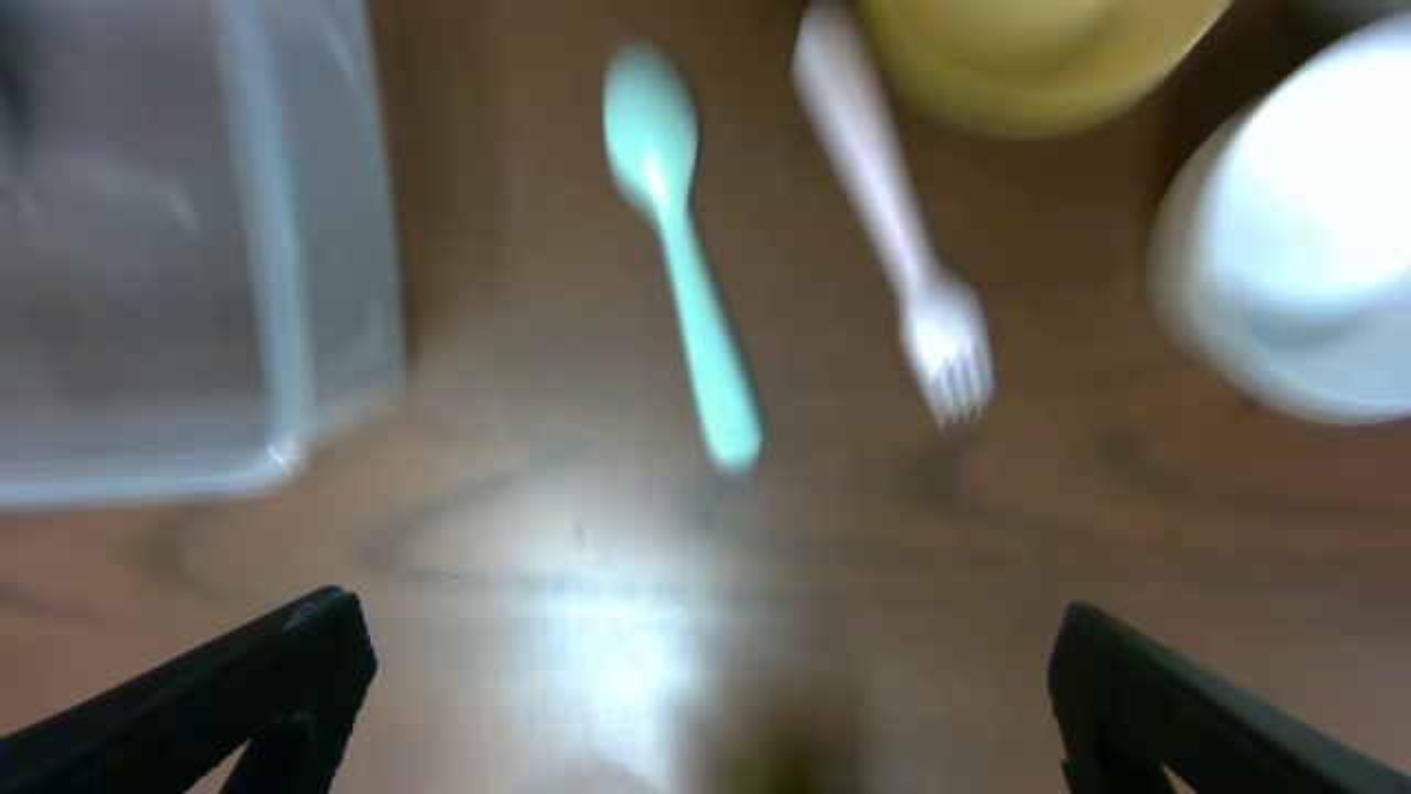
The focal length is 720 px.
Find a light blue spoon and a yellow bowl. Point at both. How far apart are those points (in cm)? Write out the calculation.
Light blue spoon: at (649, 113), depth: about 26.5 cm
Yellow bowl: at (1006, 95), depth: about 25.3 cm
Gap in the image plane: about 12.8 cm
Depth gap = 26.5 - 25.3 = 1.2 cm
Straight-line distance = sqrt(gap in the image plane^2 + depth gap^2) = sqrt(12.8^2 + 1.2^2) = 12.9 cm
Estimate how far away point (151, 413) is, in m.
0.298
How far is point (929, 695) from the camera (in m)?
0.308
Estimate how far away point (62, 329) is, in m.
0.293
